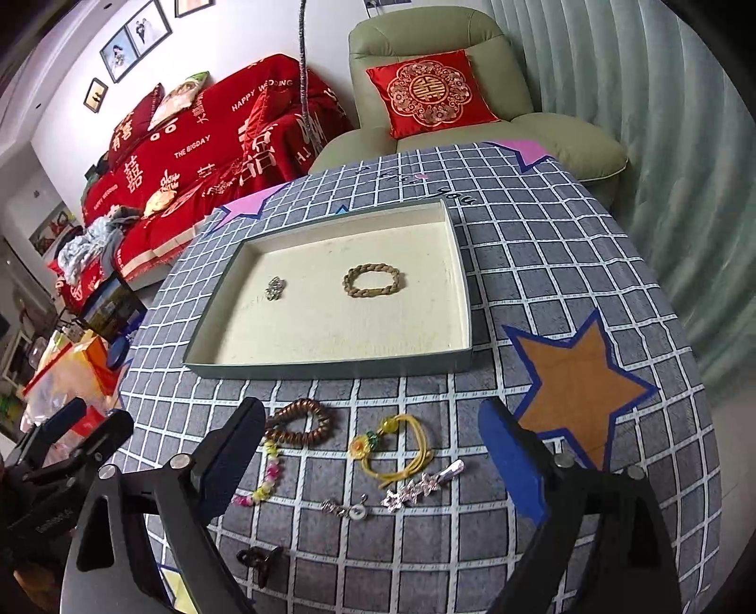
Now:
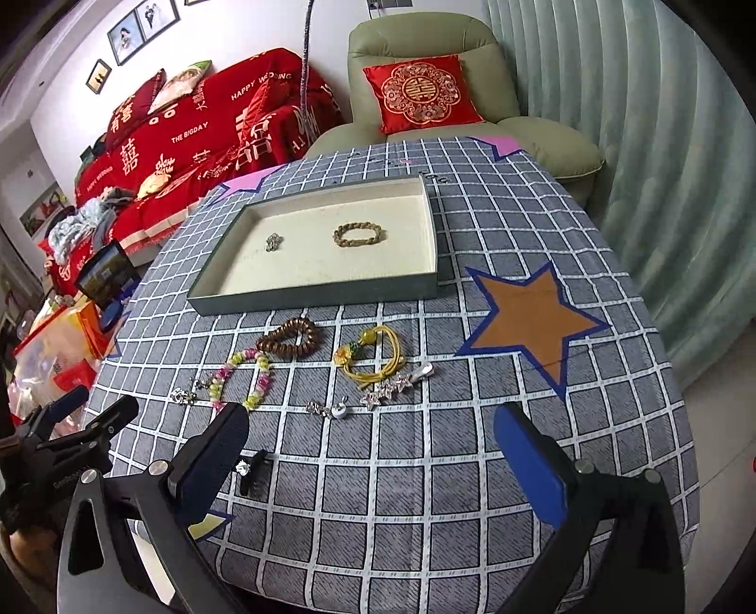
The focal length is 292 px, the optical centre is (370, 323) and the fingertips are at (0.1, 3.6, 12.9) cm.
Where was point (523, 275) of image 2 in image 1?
[568, 331]
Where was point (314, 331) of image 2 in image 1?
[326, 415]
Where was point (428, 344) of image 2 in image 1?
[460, 433]
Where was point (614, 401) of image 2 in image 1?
[654, 481]
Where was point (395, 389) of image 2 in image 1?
[421, 492]
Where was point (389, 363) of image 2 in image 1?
[414, 459]
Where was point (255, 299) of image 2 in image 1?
[256, 370]
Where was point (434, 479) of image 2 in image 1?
[459, 582]
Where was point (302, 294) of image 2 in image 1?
[309, 367]
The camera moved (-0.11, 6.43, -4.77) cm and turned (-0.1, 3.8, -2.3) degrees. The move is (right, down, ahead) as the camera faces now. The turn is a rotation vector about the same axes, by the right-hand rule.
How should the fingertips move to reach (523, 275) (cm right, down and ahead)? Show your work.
In image 1: (568, 331)
Lens distortion: too large to triangulate
Depth ≈ 27.3 cm
Right of the camera ≈ 16.1 cm
Down from the camera ≈ -5.1 cm
Offset = (right, down, depth) - fingertips = (16.1, -5.1, 27.3) - (0.1, 3.6, 12.9) = (16.0, -8.7, 14.4) cm
Between the fingers? no
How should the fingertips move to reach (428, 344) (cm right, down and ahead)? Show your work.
In image 1: (460, 433)
Lens distortion: too large to triangulate
Depth ≈ 24.5 cm
Right of the camera = (x - centre x) * depth / focal length = (428 - 370) * 24.5 / 292 = 4.9 cm
Down from the camera = (y - centre y) * depth / focal length = (344 - 323) * 24.5 / 292 = 1.8 cm
Offset = (right, down, depth) - fingertips = (4.9, 1.8, 24.5) - (0.1, 3.6, 12.9) = (4.8, -1.8, 11.6) cm
Between the fingers? no
